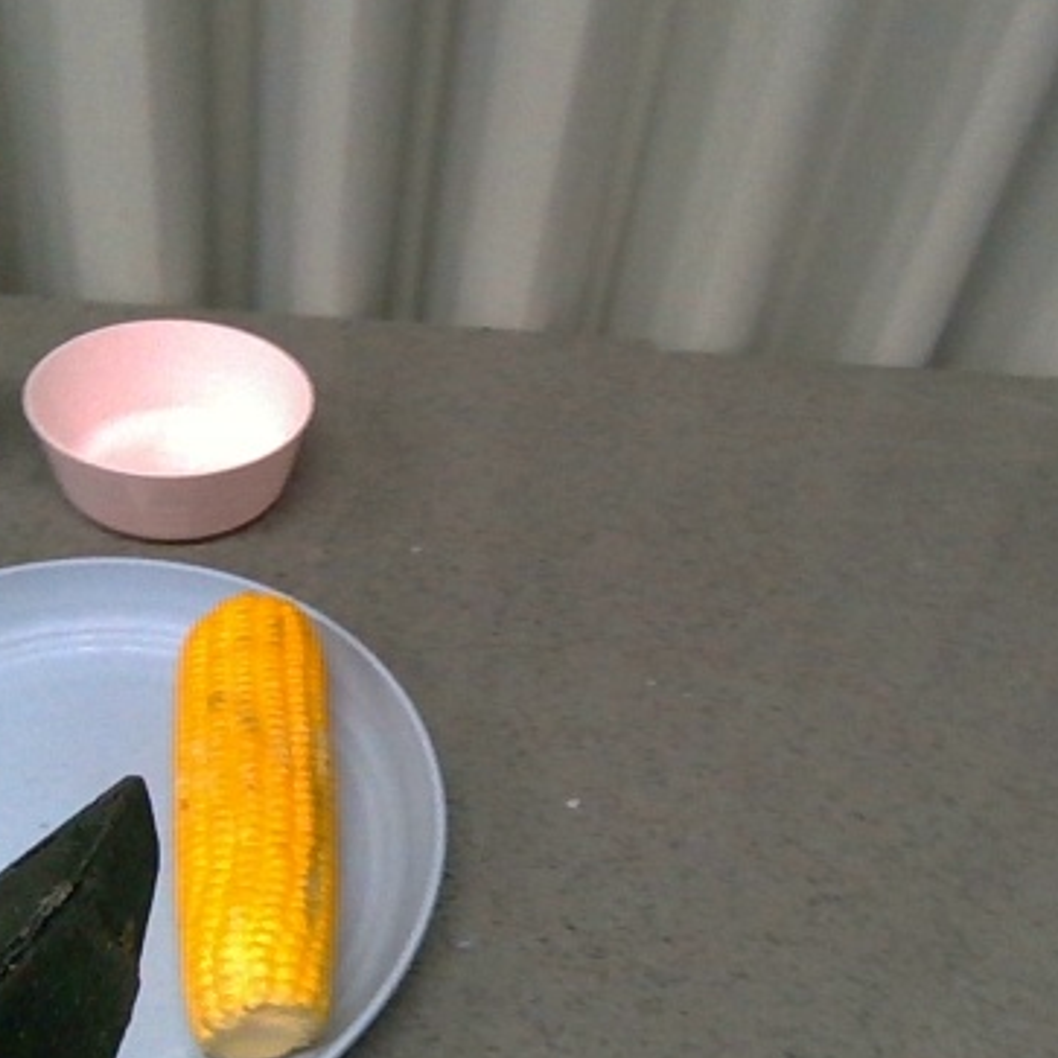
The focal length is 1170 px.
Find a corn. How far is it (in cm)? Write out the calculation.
Position in the image: (255, 753)
Edge pixels: (176, 829), (336, 829)
Size in the image = 336 − 176 = 160 px
True size ≈ 4.6 cm
Distance from the camera = focal length × true size / size in the image = 1170 × 4.6 / 160 = 33.6 cm
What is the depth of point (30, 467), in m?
0.514
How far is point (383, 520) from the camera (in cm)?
52.4
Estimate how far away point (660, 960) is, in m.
0.368
